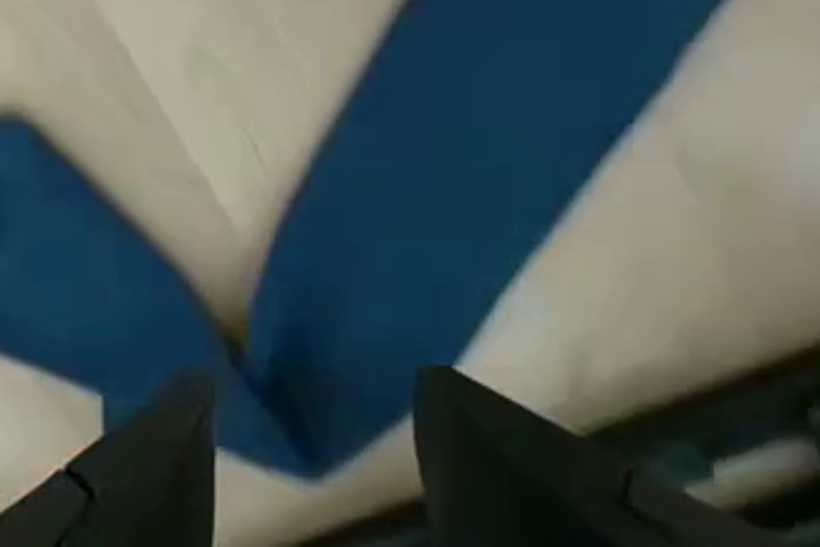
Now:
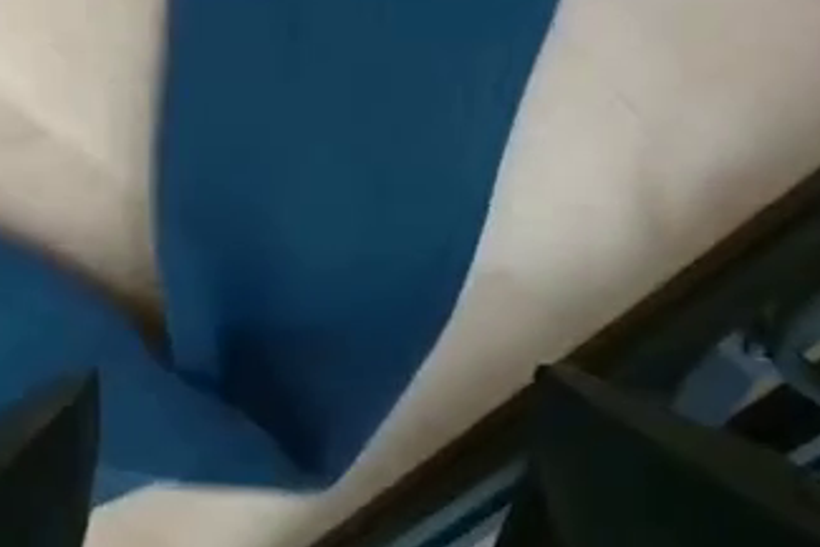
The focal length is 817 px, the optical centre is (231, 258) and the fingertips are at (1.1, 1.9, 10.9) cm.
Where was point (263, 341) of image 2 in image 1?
[303, 371]
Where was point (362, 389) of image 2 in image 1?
[357, 421]
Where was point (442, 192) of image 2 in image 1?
[450, 311]
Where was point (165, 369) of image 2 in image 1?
[232, 368]
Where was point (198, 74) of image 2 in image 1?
[326, 186]
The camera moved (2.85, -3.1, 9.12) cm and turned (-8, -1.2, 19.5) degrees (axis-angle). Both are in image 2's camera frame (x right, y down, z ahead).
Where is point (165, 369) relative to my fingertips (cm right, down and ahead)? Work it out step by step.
In image 1: (232, 368)
Lens distortion: small
Without the rotation = (232, 368) rotated by (8, 1.2, -19.5) degrees = (266, 246)
Disparity in y = 246 - 369 = -123 px
Pixels from centre = 246 - 258 = -12 px
Depth = (focal length * move down - pixels from centre * move ahead) / disparity = (817 * (-3.1) - (-12) * 9.12) / (-123) = (-2532.7 - (-109.44)) / (-123) = -2423.26 / (-123) = 19.7 cm
Right of the camera = (x - centre x) * depth / focal length = (165 - 231) * 19.7 / 817 = -1.6 cm
Down from the camera = (y - centre y) * depth / focal length = (369 - 258) * 19.7 / 817 = 2.7 cm
Offset = (right, down, depth) - fingertips = (-1.6, 2.7, 19.7) - (1.1, 1.9, 10.9) = (-2.7, 0.8, 8.8) cm
Would the fingertips close on that exact spot? no
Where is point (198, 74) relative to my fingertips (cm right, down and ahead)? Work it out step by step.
In image 1: (326, 186)
Lens distortion: small
Without the rotation = (326, 186) rotated by (8, 1.2, -19.5) degrees = (296, 39)
Disparity in x = 296 - 198 = 98 px
Pixels from centre = 296 - 231 = 65 px
Depth = (focal length * move right - pixels from centre * move ahead) / disparity = (817 * 2.85 - 65 * 9.12) / 98 = (2328.45 - 592.8) / 98 = 1735.65 / 98 = 17.7 cm
Right of the camera = (x - centre x) * depth / focal length = (198 - 231) * 17.7 / 817 = -0.7 cm
Down from the camera = (y - centre y) * depth / focal length = (74 - 258) * 17.7 / 817 = -4.0 cm
Offset = (right, down, depth) - fingertips = (-0.7, -4.0, 17.7) - (1.1, 1.9, 10.9) = (-1.8, -5.9, 6.8) cm
Would the fingertips close on that exact spot? no
